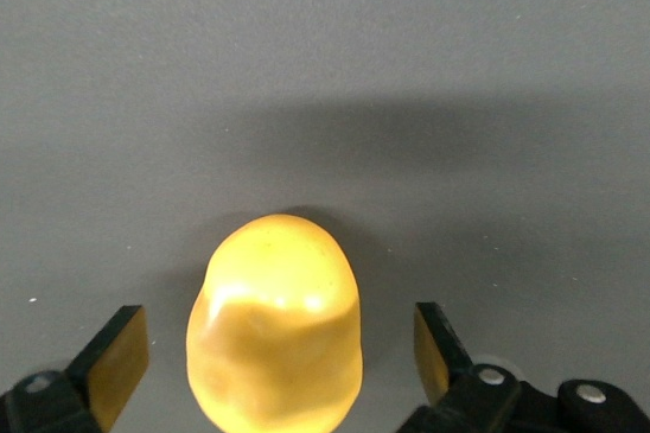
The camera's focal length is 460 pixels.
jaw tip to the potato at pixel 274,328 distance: 19 millimetres.
